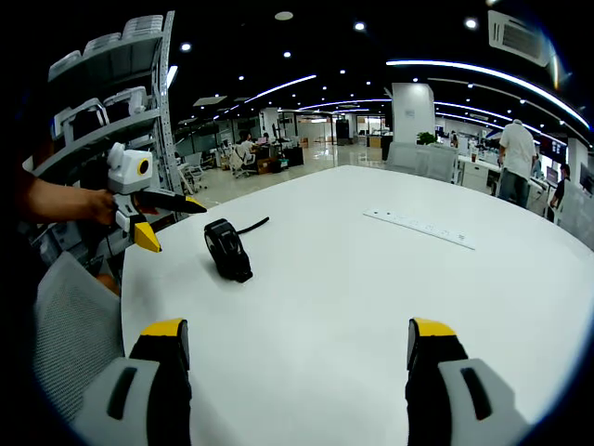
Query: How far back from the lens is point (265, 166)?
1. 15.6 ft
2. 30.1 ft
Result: 1.
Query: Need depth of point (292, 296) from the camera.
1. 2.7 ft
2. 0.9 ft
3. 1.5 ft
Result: 2.
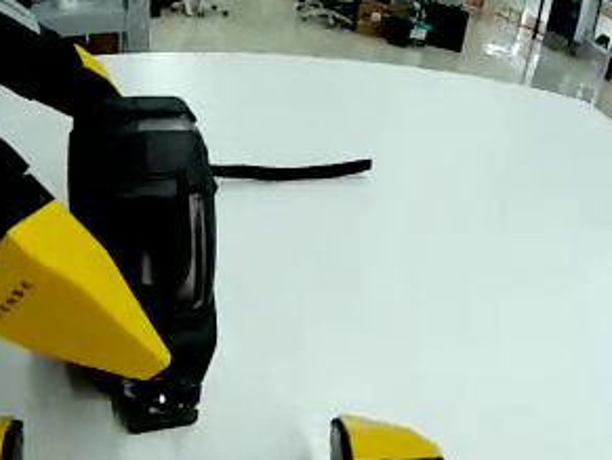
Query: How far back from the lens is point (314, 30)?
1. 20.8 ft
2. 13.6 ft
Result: 2.
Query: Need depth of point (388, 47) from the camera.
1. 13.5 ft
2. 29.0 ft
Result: 1.
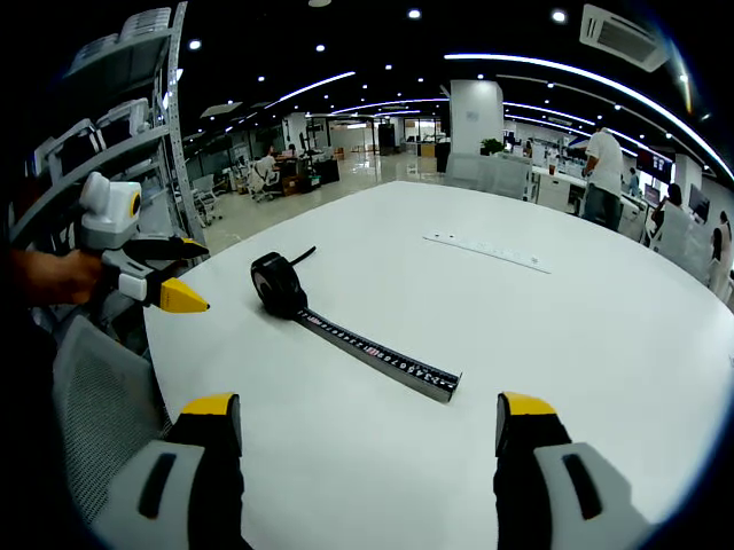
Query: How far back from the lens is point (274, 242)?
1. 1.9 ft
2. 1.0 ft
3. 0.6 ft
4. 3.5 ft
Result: 1.
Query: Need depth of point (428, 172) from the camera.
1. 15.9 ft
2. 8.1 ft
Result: 1.
